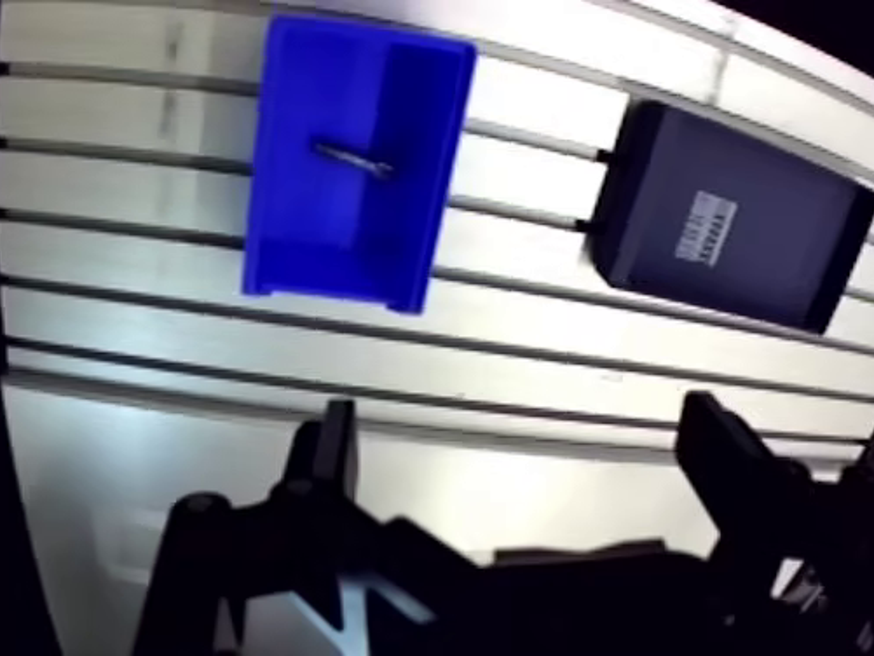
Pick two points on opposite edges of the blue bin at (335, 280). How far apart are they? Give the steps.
Physical span ≈ 10.1 cm
Edges: (255, 151), (450, 175)
Span in pixels = √((450 − 255)² + (175 − 151)²) = 196 px
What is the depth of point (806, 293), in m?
0.466
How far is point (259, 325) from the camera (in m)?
0.451
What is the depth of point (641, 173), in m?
0.391
